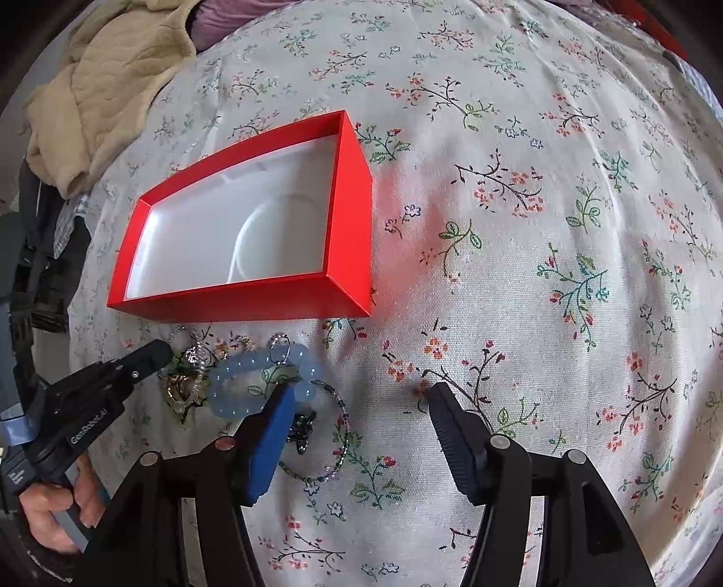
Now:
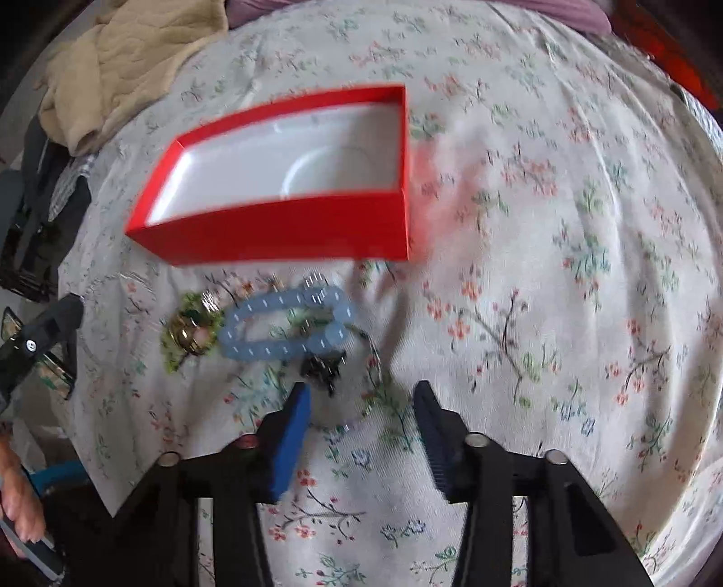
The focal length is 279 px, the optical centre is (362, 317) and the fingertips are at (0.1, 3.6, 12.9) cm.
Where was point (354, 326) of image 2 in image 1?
[321, 386]
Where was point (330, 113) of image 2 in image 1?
[275, 157]
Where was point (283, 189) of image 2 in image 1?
[235, 254]
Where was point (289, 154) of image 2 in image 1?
[241, 207]
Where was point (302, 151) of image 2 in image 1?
[253, 203]
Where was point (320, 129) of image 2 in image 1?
[268, 175]
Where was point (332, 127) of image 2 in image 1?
[279, 171]
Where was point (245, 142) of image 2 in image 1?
[203, 195]
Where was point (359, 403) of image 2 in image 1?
[331, 458]
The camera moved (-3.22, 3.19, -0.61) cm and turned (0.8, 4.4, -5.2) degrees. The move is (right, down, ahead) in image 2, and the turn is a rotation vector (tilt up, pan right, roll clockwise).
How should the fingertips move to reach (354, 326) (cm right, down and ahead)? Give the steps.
In image 1: (321, 386)
Lens distortion: small
With the camera's turn undone = (321, 386) rotated by (-0.8, -4.4, 5.2) degrees = (292, 386)
Disparity in x = 292 - 354 = -62 px
Pixels from centre = 292 - 362 = -70 px
Depth = (focal length * move right - pixels from centre * move ahead) / disparity = (279 * (-3.22) - (-70) * (-0.61)) / (-62) = (-898.38 - 42.7) / (-62) = -941.08 / (-62) = 15.2 cm
Right of the camera = (x - centre x) * depth / focal length = (354 - 362) * 15.2 / 279 = -0.4 cm
Down from the camera = (y - centre y) * depth / focal length = (326 - 317) * 15.2 / 279 = 0.5 cm
Offset = (right, down, depth) - fingertips = (-0.4, 0.5, 15.2) - (0.1, 3.6, 12.9) = (-0.5, -3.1, 2.3) cm
Between the fingers? no
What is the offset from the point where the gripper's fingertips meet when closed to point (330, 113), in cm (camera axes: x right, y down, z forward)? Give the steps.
In image 1: (275, 157)
Lens distortion: too large to triangulate
Depth ≈ 13.9 cm
Right of the camera ≈ -2.0 cm
Down from the camera ≈ -12.7 cm
Offset = (right, down, depth) - fingertips = (-2.0, -12.7, 13.9) - (0.1, 3.6, 12.9) = (-2.1, -16.3, 1.0) cm
Between the fingers? no
